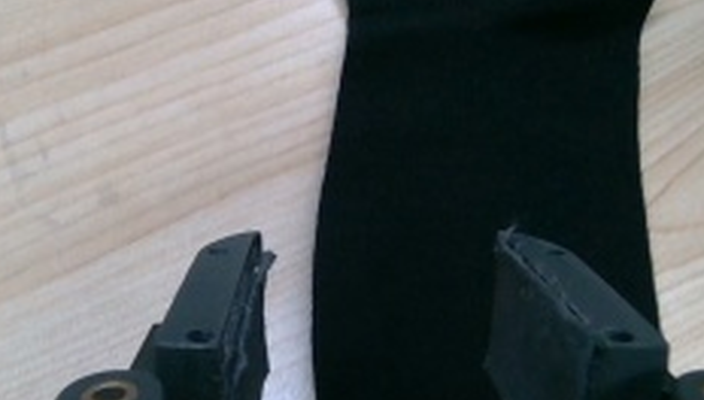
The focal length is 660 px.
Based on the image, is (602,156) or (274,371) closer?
(274,371)

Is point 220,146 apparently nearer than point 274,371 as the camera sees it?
No

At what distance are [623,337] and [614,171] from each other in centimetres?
11.2

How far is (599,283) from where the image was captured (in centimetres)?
8.8

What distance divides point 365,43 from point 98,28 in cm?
8.2

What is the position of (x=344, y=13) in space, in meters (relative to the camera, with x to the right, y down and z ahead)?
(-0.003, -0.058, 0.210)

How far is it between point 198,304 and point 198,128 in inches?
4.29

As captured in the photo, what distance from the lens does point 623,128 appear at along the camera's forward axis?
187 millimetres

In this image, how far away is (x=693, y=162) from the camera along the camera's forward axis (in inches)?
7.20

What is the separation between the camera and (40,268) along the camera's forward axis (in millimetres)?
156

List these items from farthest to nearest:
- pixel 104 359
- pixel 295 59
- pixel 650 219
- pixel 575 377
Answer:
pixel 295 59 → pixel 650 219 → pixel 104 359 → pixel 575 377

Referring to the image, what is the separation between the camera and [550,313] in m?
0.084

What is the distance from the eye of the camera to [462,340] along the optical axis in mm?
150

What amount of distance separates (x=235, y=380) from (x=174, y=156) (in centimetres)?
10.9

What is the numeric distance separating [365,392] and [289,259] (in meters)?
0.038

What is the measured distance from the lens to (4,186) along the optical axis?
0.555ft

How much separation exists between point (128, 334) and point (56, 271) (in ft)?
0.086

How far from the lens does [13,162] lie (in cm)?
17.3

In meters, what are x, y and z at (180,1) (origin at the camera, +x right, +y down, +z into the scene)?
(-0.054, -0.062, 0.209)

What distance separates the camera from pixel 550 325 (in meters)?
0.084

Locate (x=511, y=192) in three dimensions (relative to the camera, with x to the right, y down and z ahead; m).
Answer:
(0.041, -0.002, 0.174)

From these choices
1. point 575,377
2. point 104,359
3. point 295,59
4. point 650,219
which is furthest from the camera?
point 295,59

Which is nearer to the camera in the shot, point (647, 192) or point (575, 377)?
point (575, 377)
